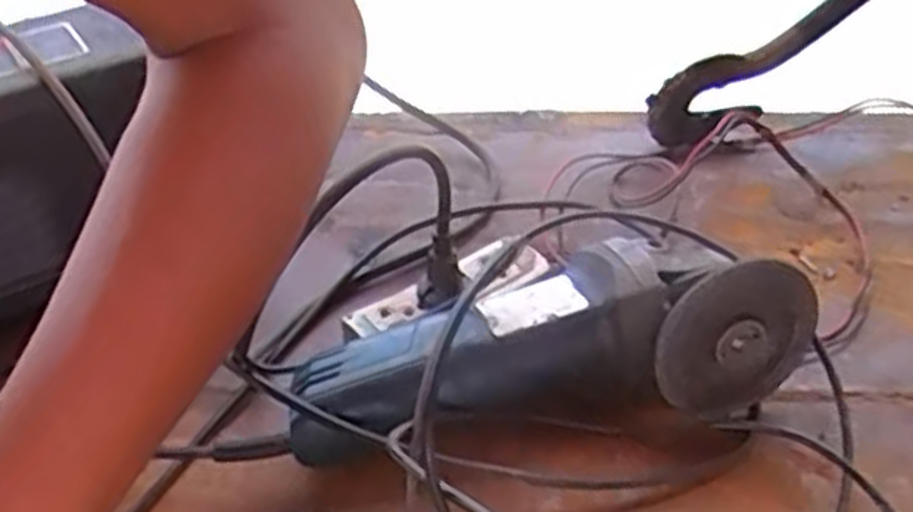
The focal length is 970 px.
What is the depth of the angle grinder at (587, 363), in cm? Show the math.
Edges: (294, 376), (819, 312)
Physical span ≈ 29.6 cm
Span in the image = √((819 - 294)² + (376 - 312)²) = 529 px
Distance from the camera = focal length · physical span / span in the image = 970 · 29.6 / 529 = 54.3 cm
